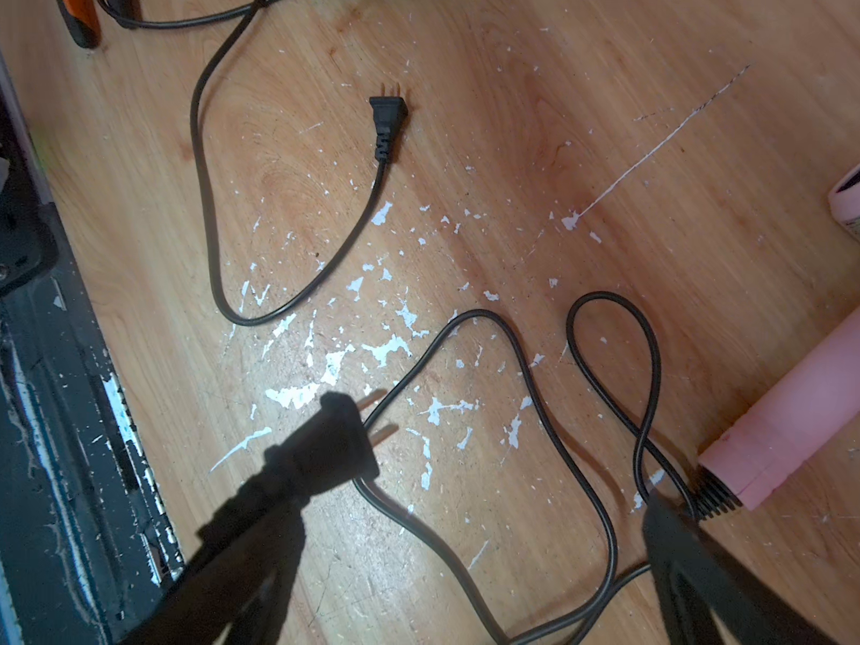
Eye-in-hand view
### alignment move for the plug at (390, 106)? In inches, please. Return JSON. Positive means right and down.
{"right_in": -3, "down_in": -4}

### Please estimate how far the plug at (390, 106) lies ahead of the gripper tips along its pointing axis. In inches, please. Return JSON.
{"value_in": 10}

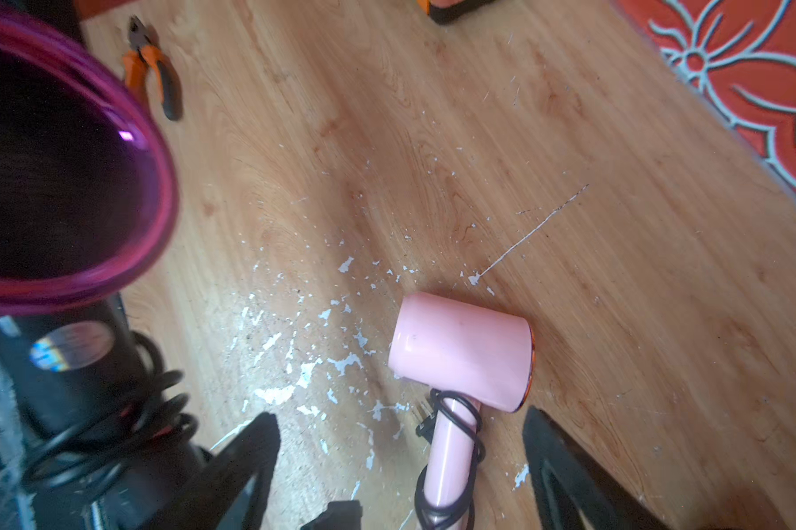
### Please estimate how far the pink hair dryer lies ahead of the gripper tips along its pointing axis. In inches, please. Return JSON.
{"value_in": 5}

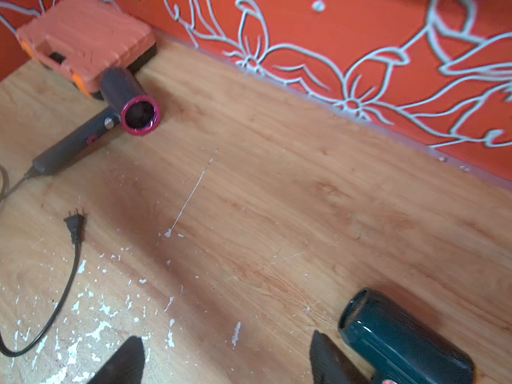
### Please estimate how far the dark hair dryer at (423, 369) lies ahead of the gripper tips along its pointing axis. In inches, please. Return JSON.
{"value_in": 4}

